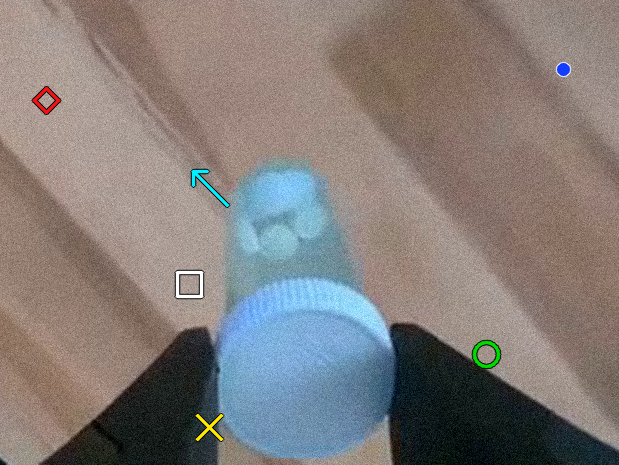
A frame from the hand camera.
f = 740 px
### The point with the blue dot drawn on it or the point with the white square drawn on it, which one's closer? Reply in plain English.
Of the point with the white square drawn on it and the point with the blue dot drawn on it, the shallower in depth is the point with the blue dot drawn on it.

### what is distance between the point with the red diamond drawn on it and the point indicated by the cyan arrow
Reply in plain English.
The actual distance between the point with the red diamond drawn on it and the point indicated by the cyan arrow is close to 4.6cm.

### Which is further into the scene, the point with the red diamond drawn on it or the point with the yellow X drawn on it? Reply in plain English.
Checking the point with the red diamond drawn on it against the point with the yellow X drawn on it, the farther from the camera turns out to be the point with the red diamond drawn on it.

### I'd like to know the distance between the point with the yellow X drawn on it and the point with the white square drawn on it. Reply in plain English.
The straight-line distance between the point with the yellow X drawn on it and the point with the white square drawn on it is 13.8cm.

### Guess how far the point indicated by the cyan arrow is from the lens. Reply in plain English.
In camera coordinates, the point indicated by the cyan arrow has a depth of 20.6cm.

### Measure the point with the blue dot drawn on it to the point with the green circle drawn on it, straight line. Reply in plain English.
The vector from the point with the blue dot drawn on it to the point with the green circle drawn on it has a length of 8.4cm.

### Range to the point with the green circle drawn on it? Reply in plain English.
Looking through the camera, the point with the green circle drawn on it is about 22.2cm away.

